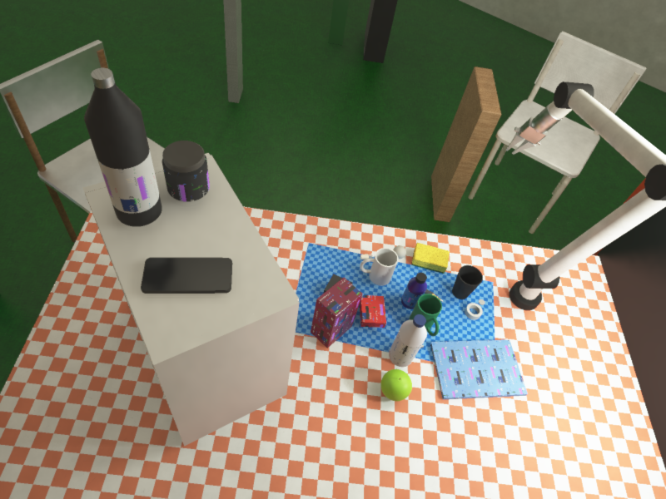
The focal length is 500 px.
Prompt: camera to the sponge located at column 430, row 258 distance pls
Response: 157 cm

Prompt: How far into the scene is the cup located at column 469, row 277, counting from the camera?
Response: 152 cm

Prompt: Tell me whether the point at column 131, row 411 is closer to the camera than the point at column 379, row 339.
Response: Yep

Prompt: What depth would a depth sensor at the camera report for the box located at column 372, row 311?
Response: 143 cm

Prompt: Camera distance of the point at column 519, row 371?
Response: 139 cm

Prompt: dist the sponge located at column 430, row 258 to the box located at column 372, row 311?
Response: 28 cm

